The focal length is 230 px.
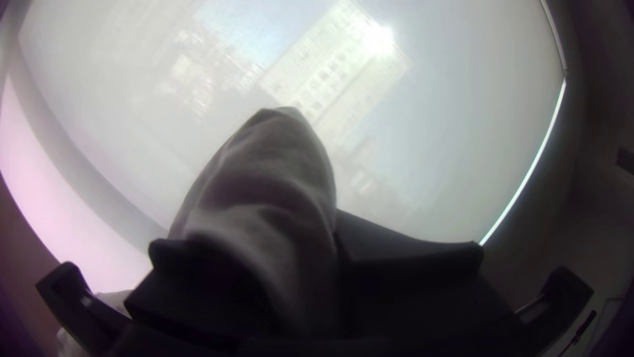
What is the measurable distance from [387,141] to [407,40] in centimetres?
15.8

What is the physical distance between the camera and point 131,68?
0.22 metres

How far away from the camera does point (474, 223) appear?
445 millimetres

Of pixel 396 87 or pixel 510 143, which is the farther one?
pixel 510 143

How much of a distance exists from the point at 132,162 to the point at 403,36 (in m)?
0.44

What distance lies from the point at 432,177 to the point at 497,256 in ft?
1.38

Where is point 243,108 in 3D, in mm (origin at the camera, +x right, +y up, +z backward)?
(-94, 54, -275)

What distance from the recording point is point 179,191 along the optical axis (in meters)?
0.28

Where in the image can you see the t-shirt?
[273,176]

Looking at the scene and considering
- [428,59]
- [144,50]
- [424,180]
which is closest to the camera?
[144,50]

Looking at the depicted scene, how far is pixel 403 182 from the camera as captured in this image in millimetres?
357

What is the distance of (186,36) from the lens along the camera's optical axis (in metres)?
0.23

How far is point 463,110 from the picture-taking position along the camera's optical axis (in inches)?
13.56

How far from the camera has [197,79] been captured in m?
0.25

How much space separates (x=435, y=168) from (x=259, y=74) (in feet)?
1.06

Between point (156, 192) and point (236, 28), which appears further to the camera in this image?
point (156, 192)

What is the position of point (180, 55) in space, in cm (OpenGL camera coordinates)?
(-17.8, 12.4, -23.6)

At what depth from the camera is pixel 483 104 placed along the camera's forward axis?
1.149 feet
